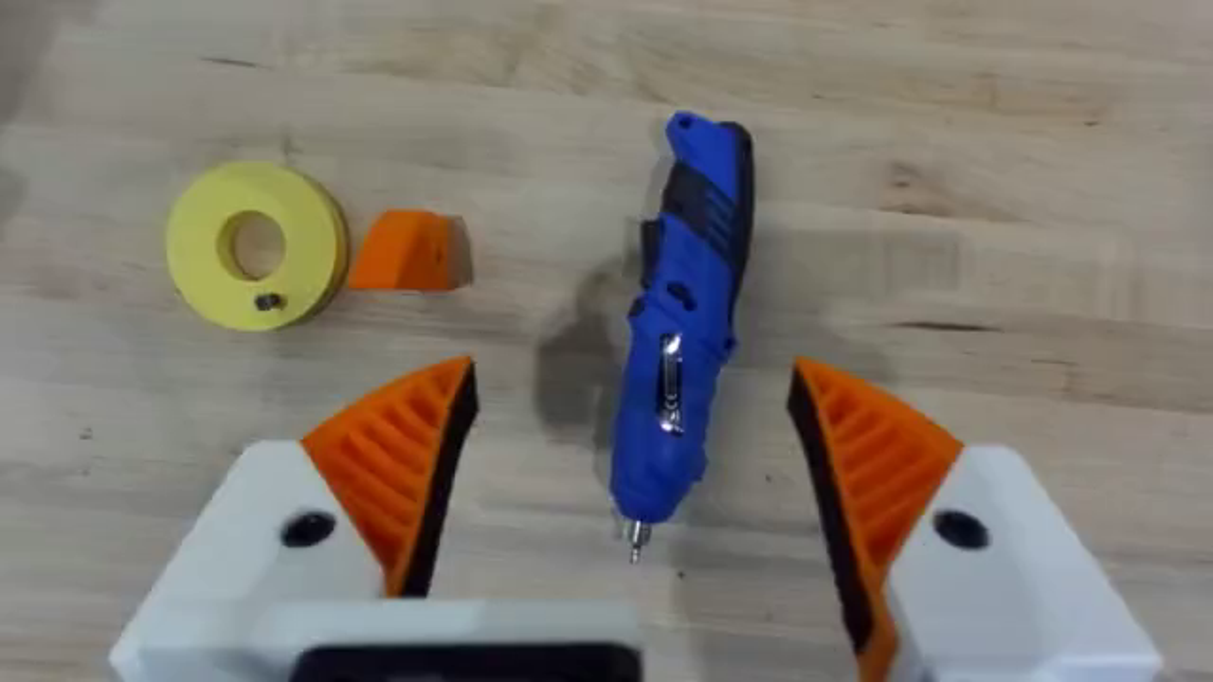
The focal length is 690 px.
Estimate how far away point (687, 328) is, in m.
0.333
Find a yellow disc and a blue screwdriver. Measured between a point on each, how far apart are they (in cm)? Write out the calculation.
Yellow disc: at (256, 245), depth ≈ 37.3 cm
Blue screwdriver: at (685, 324), depth ≈ 33.3 cm
Gap across the image ≈ 23.1 cm
Depth gap = 37.3 - 33.3 = 4.0 cm
Straight-line distance = √(gap across the image² + depth gap²) = √(23.1² + 4.0²) = 23.4 cm
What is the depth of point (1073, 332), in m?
0.370
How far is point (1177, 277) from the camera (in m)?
0.367
